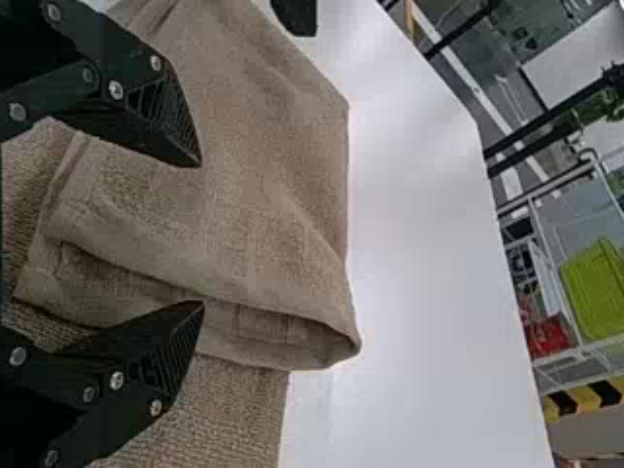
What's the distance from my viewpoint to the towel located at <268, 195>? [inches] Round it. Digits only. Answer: 11
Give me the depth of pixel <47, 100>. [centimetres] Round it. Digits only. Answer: 11
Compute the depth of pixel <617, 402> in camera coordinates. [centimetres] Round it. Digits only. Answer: 171
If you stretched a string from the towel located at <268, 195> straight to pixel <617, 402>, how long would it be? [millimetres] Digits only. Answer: 2117
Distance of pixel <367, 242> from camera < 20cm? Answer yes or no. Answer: No.
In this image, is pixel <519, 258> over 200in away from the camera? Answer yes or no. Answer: No.
